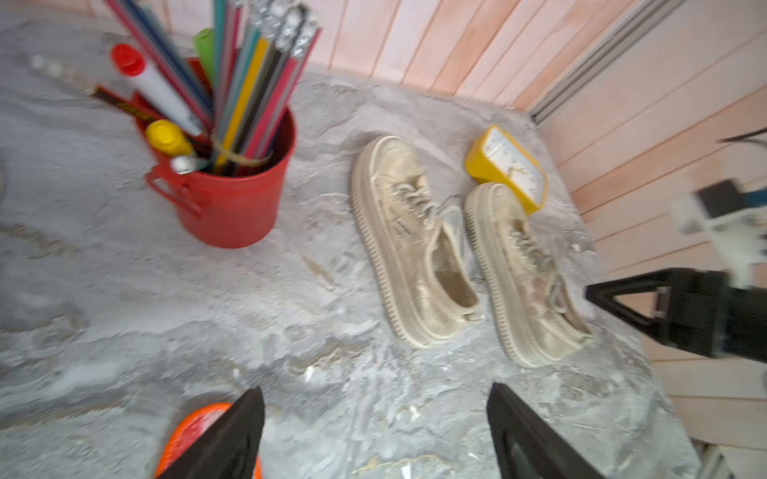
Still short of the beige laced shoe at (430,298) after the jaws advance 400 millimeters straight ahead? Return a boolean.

false

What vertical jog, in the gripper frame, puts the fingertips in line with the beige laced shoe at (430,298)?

down 72 millimeters

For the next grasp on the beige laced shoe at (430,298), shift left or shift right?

right

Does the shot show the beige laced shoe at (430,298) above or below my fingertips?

above

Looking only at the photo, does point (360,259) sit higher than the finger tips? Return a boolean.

true

